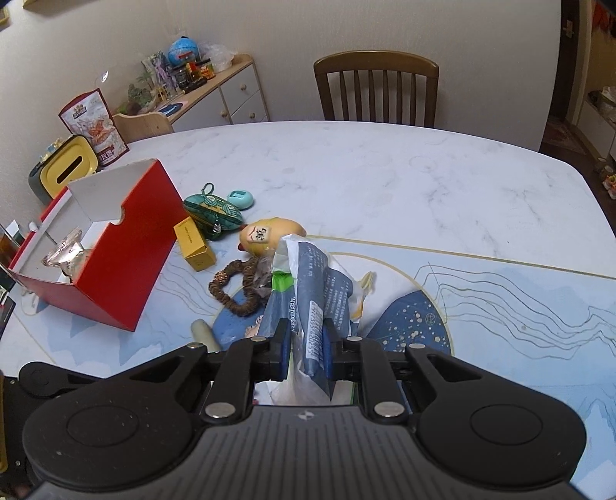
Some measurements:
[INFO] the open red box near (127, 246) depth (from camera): 0.30 metres
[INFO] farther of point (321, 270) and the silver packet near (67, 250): the silver packet near (67, 250)
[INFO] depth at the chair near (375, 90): 0.95 metres
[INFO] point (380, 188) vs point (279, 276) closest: point (279, 276)
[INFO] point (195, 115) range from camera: 0.78 metres
